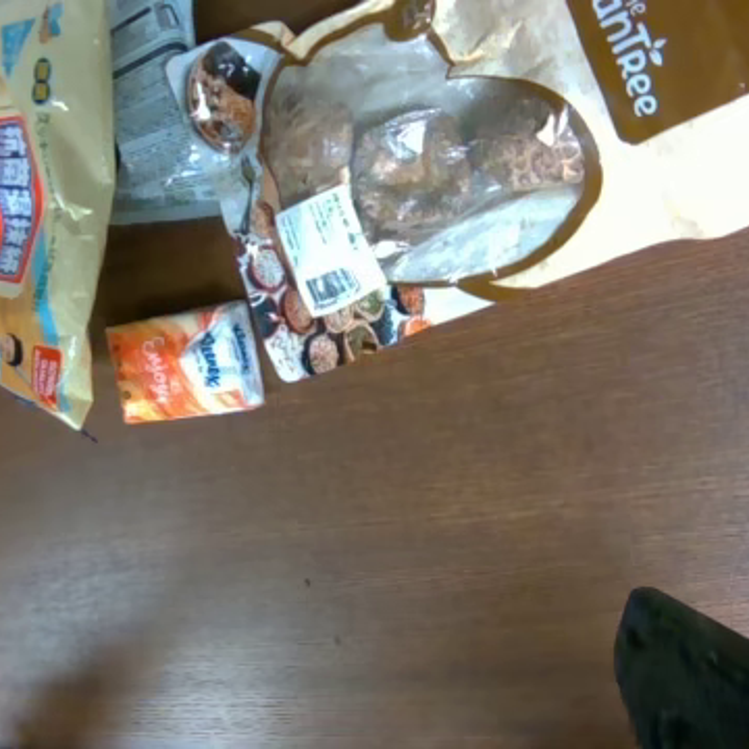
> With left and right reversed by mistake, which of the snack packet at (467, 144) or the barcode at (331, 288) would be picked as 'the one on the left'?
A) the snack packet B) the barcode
A
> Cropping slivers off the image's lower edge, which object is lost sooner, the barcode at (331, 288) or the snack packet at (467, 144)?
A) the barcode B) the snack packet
A
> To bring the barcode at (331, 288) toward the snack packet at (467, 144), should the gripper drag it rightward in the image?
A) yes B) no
A
